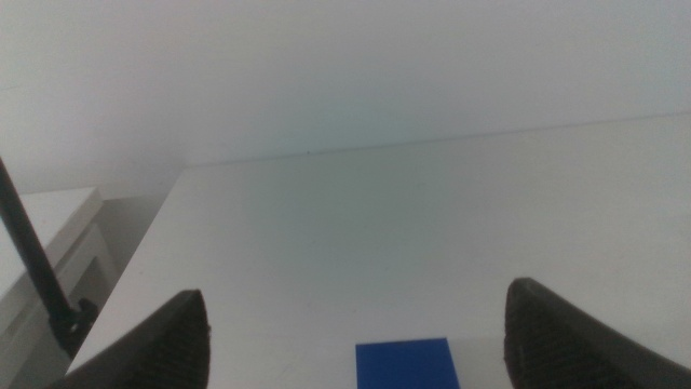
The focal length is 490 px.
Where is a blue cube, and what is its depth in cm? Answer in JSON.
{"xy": [407, 363], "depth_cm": 25.8}
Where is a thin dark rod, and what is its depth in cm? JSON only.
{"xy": [32, 259], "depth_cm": 45.0}
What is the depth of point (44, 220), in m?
0.56
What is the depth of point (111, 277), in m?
0.66
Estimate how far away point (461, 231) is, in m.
0.45
